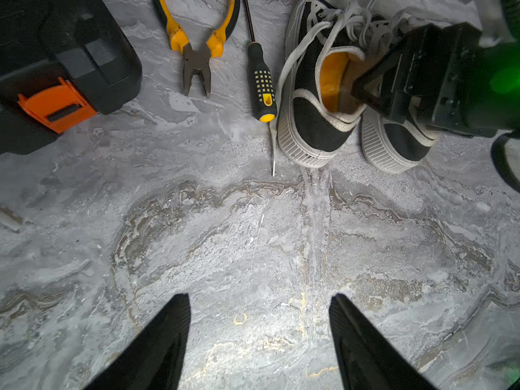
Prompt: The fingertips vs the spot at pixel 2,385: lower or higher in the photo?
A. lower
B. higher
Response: B.

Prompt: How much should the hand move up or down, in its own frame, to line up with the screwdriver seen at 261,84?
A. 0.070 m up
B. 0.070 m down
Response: A.

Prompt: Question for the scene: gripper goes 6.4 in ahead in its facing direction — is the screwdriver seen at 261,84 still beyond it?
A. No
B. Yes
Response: B.

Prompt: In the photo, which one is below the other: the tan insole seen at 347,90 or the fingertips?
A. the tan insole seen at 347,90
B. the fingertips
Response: B.

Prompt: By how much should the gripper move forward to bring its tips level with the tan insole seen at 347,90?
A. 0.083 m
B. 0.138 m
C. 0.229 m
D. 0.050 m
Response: C.

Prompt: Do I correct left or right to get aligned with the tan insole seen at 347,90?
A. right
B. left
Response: A.

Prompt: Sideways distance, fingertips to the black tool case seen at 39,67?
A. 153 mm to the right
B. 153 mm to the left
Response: B.

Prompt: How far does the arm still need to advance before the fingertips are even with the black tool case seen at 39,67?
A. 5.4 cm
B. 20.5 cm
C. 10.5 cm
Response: C.

